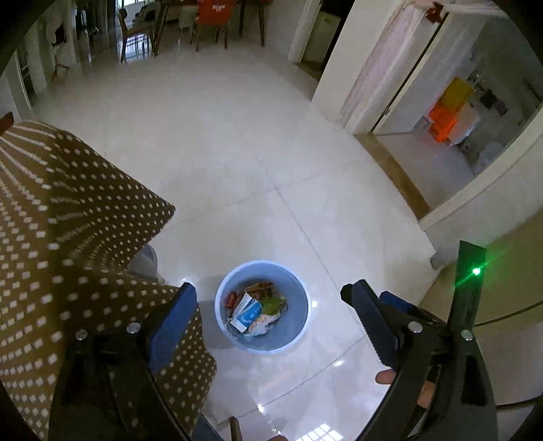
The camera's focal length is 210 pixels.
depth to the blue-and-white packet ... 66.3 cm
